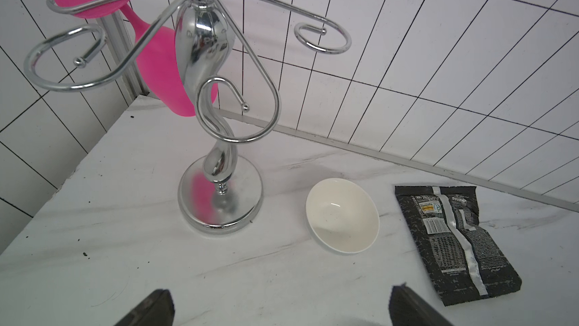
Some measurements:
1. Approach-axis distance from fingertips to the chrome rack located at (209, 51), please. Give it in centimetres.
15.8 centimetres
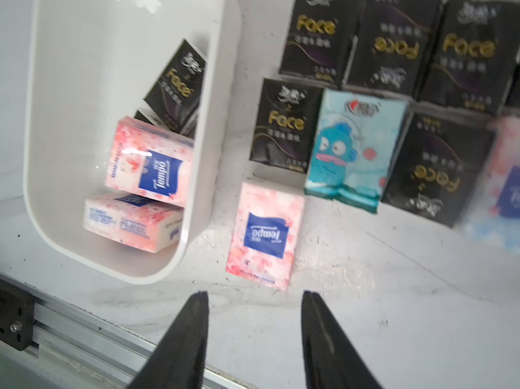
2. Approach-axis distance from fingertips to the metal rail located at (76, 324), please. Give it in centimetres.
12.6 centimetres
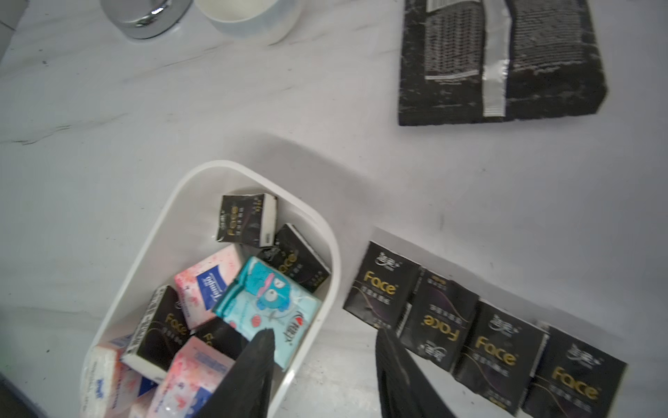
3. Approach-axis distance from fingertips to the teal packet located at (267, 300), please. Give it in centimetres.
7.2 centimetres
